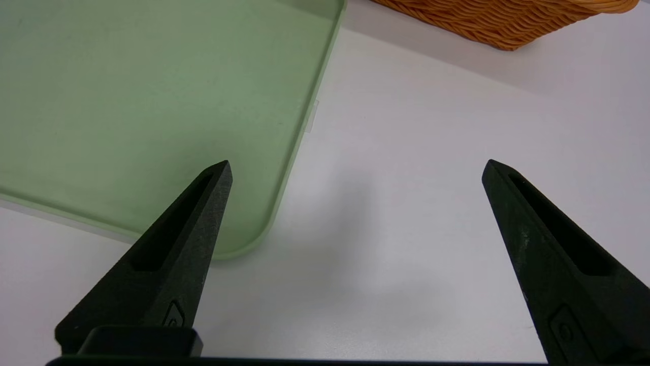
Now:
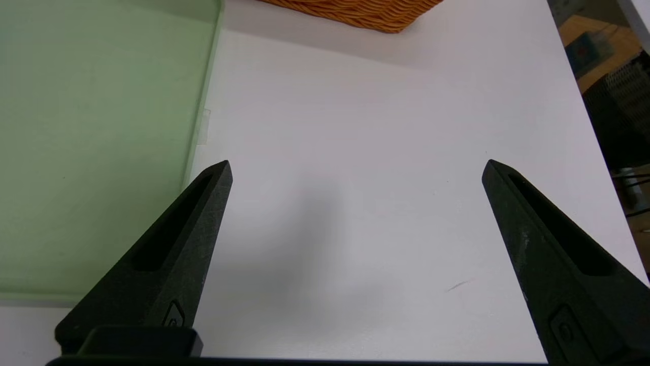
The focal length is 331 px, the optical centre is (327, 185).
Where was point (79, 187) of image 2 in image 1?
[198, 152]
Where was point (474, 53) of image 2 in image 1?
[596, 82]
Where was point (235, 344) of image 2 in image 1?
[311, 328]
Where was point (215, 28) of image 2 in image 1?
[334, 25]
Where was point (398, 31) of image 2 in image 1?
[513, 49]
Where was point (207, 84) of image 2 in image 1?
[320, 77]
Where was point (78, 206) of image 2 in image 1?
[195, 169]
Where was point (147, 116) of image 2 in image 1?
[263, 98]
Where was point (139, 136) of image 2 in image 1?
[254, 116]
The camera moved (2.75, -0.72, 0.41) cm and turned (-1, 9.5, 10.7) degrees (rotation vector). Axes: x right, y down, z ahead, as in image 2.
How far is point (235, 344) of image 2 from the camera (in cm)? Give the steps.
Match in image 1: (311, 328)
Lens distortion: small
Corrected for the turn = (311, 328) rotated by (1, -9.5, -10.7) degrees = (283, 329)
Disparity in x = 283 - 235 = 48 px
Pixels from centre = 283 - 327 = -44 px
Depth = (focal length * move right - pixels from centre * move ahead) / disparity = (331 * 2.75 - (-44) * 0.41) / 48 = (910.25 - (-18.04)) / 48 = 928.29 / 48 = 19.3 cm
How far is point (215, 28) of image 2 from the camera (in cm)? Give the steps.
Match in image 1: (334, 25)
Lens distortion: small
Corrected for the turn = (334, 25) rotated by (1, -9.5, -10.7) degrees = (248, 22)
Disparity in x = 248 - 215 = 33 px
Pixels from centre = 248 - 327 = -79 px
Depth = (focal length * move right - pixels from centre * move ahead) / disparity = (331 * 2.75 - (-79) * 0.41) / 33 = (910.25 - (-32.39)) / 33 = 942.64 / 33 = 28.6 cm
